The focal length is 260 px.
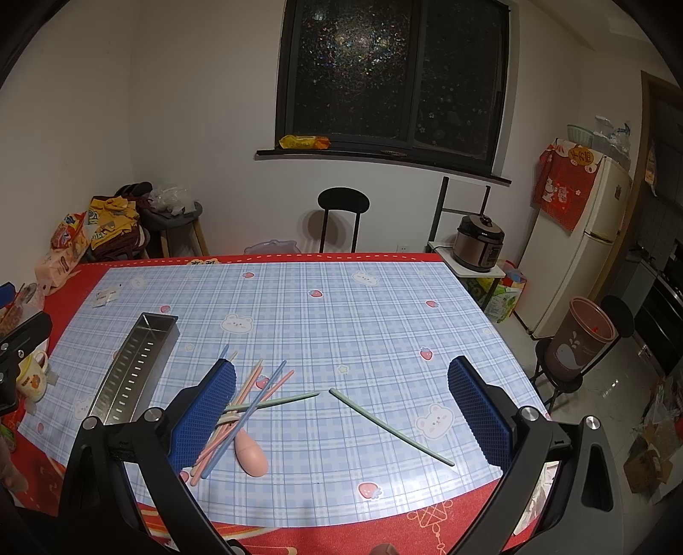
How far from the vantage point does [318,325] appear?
0.511 metres

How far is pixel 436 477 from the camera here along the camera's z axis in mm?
273

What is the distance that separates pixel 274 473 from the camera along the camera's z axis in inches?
10.73

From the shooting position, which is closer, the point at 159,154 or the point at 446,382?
the point at 446,382

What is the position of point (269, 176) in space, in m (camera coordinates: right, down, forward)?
(-0.367, -0.559, 1.248)

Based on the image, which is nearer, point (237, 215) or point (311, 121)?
point (311, 121)

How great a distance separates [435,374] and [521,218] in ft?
5.991

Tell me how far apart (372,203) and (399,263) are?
0.797m

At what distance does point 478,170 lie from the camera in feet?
4.689

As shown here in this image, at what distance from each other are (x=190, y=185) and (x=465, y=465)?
155.4 cm

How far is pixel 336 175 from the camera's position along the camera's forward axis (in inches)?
51.28

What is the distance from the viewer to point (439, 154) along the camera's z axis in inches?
55.53

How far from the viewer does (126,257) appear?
0.772 meters

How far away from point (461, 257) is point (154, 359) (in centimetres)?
145.0

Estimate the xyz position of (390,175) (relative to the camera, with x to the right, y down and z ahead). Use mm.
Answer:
(277, -599, 1342)

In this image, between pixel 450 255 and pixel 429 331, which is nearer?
pixel 429 331

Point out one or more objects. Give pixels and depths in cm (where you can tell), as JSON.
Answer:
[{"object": "fridge", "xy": [585, 239]}, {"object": "bin", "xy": [580, 337]}, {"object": "rice cooker", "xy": [477, 243], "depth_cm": 124.4}]

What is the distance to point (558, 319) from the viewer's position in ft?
4.489
